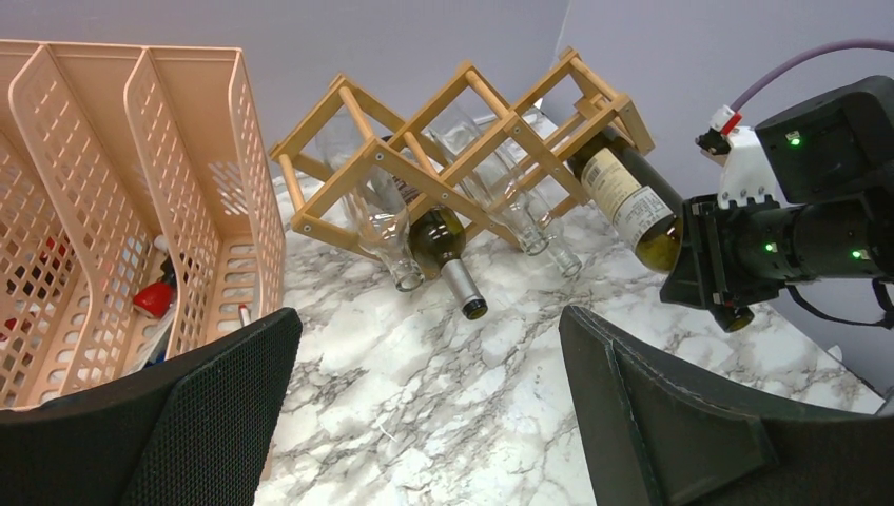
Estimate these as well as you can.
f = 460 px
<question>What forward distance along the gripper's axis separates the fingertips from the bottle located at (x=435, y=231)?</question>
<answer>~11.6 inches</answer>
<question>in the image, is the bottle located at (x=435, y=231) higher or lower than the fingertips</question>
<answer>higher</answer>
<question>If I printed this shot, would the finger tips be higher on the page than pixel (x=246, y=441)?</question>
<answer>yes</answer>
